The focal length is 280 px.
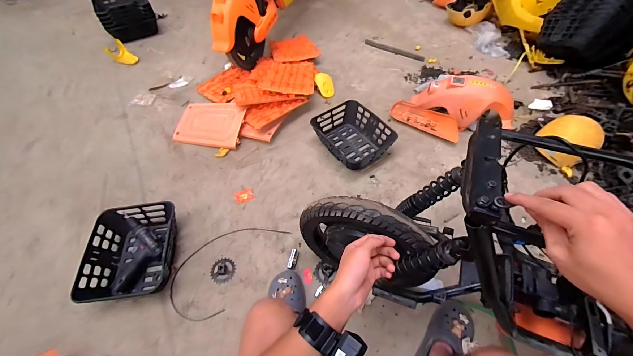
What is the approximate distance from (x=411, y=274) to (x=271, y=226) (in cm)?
61.5

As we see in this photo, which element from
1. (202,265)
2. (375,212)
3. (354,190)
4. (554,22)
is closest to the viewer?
(375,212)

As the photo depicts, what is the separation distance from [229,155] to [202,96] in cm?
45.0

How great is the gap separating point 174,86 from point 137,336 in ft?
4.06

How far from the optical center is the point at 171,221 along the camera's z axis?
0.95m

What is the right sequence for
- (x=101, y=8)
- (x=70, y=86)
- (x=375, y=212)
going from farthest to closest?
1. (x=101, y=8)
2. (x=70, y=86)
3. (x=375, y=212)

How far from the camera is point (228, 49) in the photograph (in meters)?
1.40

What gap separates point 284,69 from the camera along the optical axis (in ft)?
4.91

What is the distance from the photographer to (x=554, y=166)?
119.3cm

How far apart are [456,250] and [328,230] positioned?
1.249 feet

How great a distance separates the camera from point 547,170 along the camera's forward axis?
1186 mm

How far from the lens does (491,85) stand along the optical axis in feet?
3.94

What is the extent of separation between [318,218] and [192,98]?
114.5 cm

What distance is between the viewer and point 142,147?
4.183ft

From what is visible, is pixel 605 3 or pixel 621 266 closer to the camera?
pixel 621 266

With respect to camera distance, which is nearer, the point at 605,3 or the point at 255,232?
the point at 255,232

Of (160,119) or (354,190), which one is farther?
(160,119)

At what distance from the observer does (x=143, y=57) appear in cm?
174.7

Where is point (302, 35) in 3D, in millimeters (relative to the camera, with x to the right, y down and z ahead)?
(-97, -974, 1880)

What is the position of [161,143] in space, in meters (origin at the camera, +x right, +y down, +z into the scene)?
(-0.728, -0.162, 1.294)

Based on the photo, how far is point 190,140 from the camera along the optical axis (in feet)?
4.27

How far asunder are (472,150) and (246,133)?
1.03 meters

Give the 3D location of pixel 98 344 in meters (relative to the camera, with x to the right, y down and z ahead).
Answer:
(-0.679, 0.517, 0.857)
